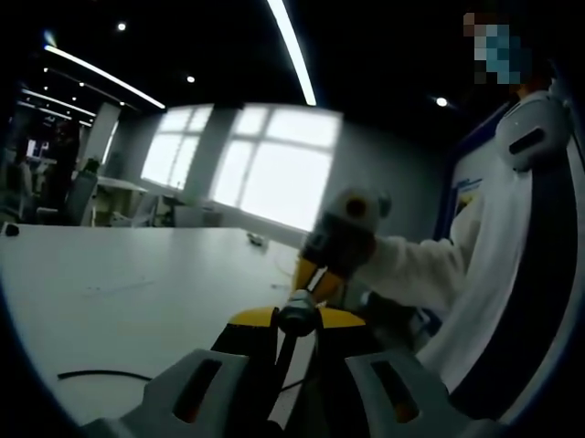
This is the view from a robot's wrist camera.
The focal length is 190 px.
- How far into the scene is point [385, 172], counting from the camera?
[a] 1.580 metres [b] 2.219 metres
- b
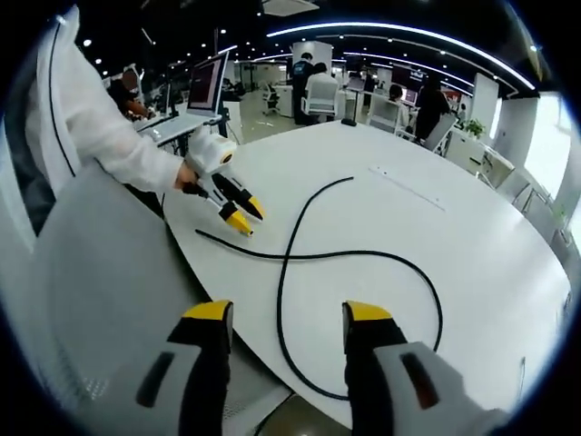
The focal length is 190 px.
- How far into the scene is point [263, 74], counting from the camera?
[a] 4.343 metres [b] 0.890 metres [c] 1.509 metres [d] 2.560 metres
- a
